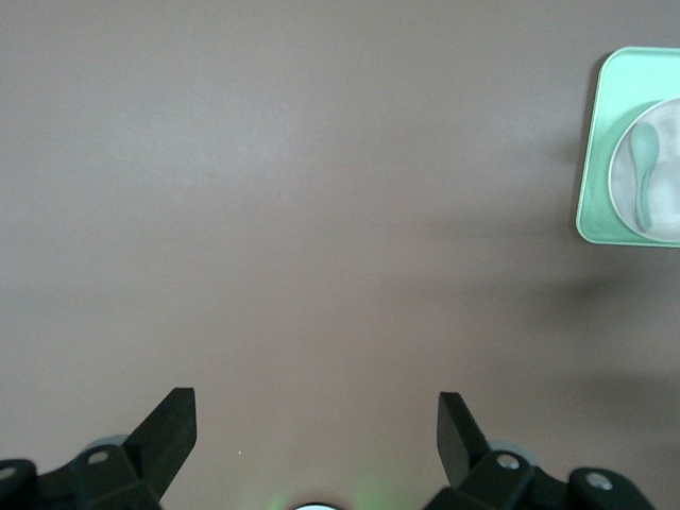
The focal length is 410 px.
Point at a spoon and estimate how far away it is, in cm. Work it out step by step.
Location: (643, 135)
Edges: (644, 122), (644, 230)
Apparent span = 230 − 122 = 108 px
Real span ≈ 15.1 cm
Depth = focal length × real span / apparent span = 410 × 15.1 / 108 = 57.3 cm
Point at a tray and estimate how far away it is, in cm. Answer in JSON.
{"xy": [639, 79], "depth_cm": 56.3}
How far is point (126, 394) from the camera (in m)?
0.67
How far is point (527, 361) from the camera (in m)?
0.65
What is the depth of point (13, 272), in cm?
63.5
